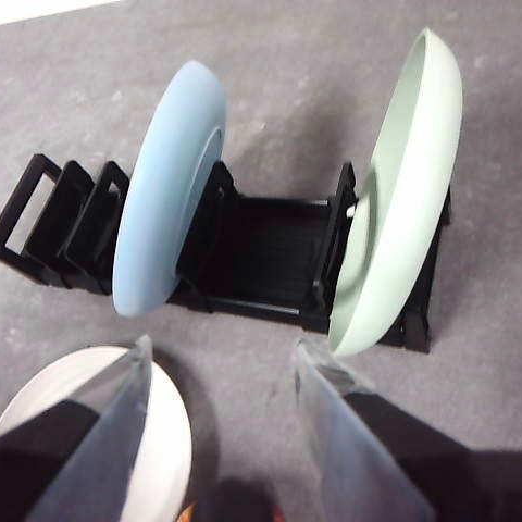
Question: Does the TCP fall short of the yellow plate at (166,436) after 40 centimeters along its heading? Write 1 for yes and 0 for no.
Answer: 0

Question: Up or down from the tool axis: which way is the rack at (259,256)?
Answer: Down

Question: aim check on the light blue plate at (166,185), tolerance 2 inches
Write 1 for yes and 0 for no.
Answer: 1

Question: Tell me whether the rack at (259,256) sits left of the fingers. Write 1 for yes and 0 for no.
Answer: 0

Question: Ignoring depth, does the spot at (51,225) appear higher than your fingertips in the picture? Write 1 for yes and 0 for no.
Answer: 1

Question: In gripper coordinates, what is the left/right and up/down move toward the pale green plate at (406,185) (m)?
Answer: 0.078 meters right and 0.026 meters up

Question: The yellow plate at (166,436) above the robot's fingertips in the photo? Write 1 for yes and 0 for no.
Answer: 0

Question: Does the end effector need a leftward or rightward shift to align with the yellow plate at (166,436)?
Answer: Left

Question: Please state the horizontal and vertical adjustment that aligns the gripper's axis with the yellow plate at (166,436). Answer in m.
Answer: 0.043 meters left and 0.192 meters down

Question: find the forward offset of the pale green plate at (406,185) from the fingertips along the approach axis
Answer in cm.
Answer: About 9.2 centimeters

